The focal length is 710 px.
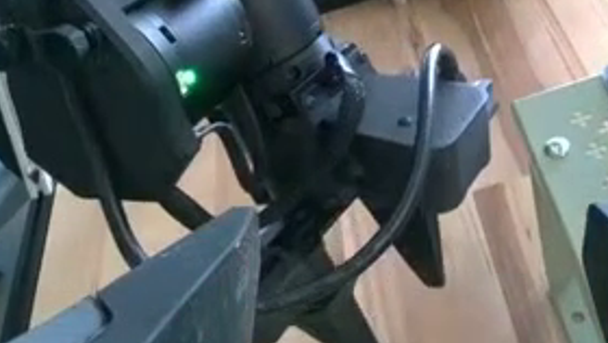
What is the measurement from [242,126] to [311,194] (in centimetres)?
3.9

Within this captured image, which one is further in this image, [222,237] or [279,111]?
[279,111]

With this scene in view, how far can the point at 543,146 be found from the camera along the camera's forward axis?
262 mm

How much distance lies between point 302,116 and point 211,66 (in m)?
0.053

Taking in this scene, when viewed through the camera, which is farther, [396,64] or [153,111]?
[396,64]

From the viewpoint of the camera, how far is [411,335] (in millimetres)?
403

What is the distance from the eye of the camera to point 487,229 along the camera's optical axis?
1.392 ft

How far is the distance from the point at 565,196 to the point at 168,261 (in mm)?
197

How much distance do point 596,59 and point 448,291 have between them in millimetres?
197

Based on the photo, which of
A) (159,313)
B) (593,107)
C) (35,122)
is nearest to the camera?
(159,313)

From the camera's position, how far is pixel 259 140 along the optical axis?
282mm

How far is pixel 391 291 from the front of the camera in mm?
424

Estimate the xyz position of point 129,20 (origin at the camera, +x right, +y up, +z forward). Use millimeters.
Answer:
(-52, 46, 214)

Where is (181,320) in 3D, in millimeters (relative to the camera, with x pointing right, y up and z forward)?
(-12, -15, 75)

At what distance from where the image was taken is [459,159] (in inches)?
10.46

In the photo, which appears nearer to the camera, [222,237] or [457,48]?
[222,237]

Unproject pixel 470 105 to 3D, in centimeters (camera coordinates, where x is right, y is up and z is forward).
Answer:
(6.5, 2.6, 27.1)

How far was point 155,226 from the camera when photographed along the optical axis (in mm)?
520

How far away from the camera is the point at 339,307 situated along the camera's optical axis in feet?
0.970

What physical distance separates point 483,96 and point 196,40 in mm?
116

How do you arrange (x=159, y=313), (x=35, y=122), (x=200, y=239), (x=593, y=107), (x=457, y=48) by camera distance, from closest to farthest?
(x=159, y=313)
(x=200, y=239)
(x=35, y=122)
(x=593, y=107)
(x=457, y=48)

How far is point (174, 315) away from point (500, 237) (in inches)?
14.54

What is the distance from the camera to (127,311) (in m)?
0.073
